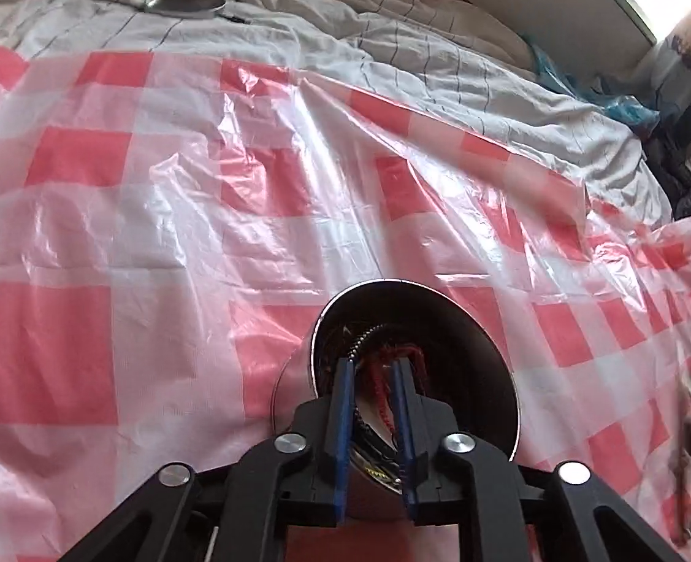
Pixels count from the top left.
Does the point at <641, 32> lie farther from the camera than the red-and-white checked plastic sheet at <124, 243>? (yes/no) Answer: Yes.
Tell me which of the round silver disc at <185, 2> and the point at <332, 286> is more distant from the lens. Answer: As for the round silver disc at <185, 2> and the point at <332, 286>, the farther away is the round silver disc at <185, 2>.
Between the round metal tin at <484, 366> and the point at <423, 519>, which is nearer the lens? Answer: For the point at <423, 519> versus the round metal tin at <484, 366>, closer to the camera is the point at <423, 519>.
nearer the camera? the point at <377, 316> or the point at <476, 541> Answer: Comparing the point at <377, 316> with the point at <476, 541>, the nearer to the camera is the point at <476, 541>.
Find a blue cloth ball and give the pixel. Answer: I don't see a blue cloth ball.
Any white striped bedding in view? (yes/no) Answer: Yes.
